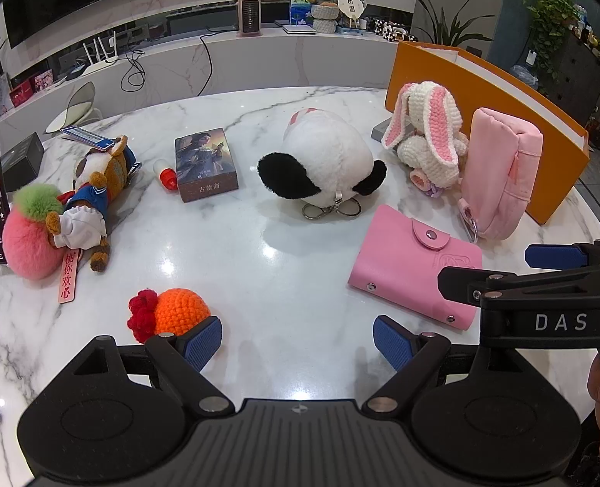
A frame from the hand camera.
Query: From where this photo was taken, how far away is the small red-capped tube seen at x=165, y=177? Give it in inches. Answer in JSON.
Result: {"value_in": 10.3}
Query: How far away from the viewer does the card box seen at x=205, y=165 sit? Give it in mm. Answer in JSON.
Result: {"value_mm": 260}
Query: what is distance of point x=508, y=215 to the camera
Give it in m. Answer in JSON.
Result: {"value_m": 0.200}
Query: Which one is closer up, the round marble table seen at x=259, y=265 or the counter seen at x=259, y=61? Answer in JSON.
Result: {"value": "round marble table"}
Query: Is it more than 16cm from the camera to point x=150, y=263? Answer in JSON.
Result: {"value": true}
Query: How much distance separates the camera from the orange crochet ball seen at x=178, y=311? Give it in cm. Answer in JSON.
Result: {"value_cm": 15.4}
